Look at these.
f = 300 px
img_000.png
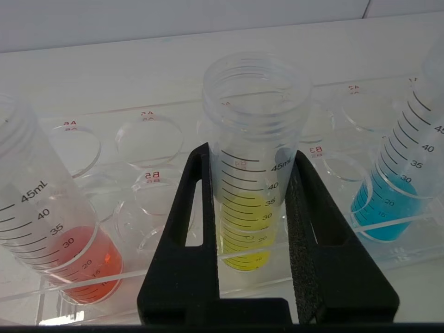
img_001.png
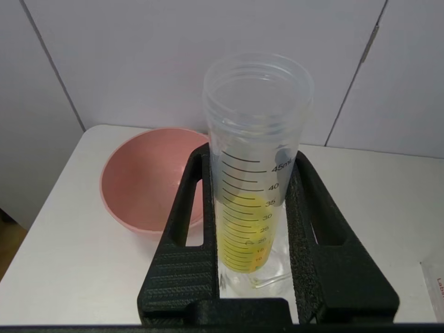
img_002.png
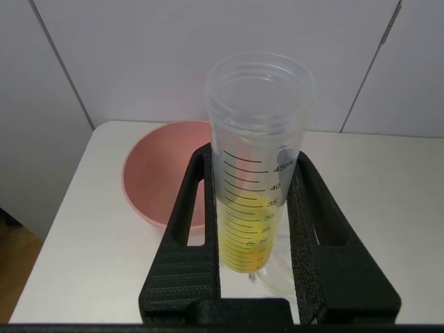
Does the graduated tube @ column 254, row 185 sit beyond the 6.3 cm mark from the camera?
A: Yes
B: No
A

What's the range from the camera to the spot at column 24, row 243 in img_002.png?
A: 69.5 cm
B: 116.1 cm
B

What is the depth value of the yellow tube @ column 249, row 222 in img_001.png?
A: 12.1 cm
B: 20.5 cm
A

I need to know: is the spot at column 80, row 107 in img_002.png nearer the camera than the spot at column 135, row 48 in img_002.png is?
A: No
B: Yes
A

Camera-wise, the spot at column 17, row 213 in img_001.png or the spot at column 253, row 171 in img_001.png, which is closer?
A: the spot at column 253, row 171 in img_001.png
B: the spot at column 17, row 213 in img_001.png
A

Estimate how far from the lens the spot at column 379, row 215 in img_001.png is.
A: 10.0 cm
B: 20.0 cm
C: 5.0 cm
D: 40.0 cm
D

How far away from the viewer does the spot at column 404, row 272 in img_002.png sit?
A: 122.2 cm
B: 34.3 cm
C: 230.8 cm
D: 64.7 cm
B

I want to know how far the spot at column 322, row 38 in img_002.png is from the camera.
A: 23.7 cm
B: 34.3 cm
B

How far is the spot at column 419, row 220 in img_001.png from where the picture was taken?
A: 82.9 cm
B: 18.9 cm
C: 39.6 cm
C

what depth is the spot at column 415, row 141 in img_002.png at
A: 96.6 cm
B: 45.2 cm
B

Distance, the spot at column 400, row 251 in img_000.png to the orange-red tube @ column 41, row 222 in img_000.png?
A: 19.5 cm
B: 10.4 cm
A

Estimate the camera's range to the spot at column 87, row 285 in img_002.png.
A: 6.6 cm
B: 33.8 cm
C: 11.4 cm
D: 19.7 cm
B

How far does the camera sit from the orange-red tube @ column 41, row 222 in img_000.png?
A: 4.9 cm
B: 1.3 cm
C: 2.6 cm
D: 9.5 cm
D

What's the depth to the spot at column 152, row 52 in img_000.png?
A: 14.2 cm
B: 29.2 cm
B

